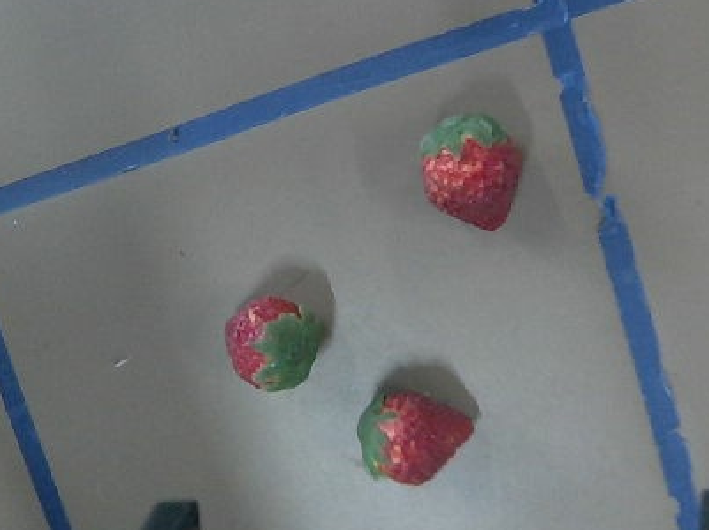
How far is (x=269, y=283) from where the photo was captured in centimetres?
30.1

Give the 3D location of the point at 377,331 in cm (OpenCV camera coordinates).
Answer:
(0.8, 2.4, 29.7)

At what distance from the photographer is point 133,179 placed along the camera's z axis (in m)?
0.30

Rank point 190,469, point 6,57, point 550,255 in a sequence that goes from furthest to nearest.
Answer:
point 190,469 → point 6,57 → point 550,255

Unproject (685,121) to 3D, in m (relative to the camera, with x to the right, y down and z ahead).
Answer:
(0.107, -0.047, 0.260)

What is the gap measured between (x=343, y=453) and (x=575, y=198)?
0.13 meters

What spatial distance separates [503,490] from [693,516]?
66mm

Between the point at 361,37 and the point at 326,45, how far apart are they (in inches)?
0.49

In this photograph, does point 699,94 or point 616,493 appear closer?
point 699,94

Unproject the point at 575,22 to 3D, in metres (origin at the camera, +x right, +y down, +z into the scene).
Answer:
(0.072, -0.079, 0.260)

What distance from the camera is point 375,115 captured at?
0.919ft

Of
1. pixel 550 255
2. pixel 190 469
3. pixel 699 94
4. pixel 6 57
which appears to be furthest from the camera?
pixel 190 469

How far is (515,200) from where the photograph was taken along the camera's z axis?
0.909 ft

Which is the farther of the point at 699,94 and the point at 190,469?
the point at 190,469

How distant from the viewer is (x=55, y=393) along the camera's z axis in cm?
32.9

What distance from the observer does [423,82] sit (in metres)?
0.27

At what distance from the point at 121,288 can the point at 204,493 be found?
0.282ft

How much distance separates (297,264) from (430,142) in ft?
0.23

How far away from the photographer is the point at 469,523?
1.005ft

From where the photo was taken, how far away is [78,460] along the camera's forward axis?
33.4 centimetres

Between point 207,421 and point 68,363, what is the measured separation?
0.195ft

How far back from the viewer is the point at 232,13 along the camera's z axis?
0.925 feet

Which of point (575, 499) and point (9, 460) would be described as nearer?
point (575, 499)
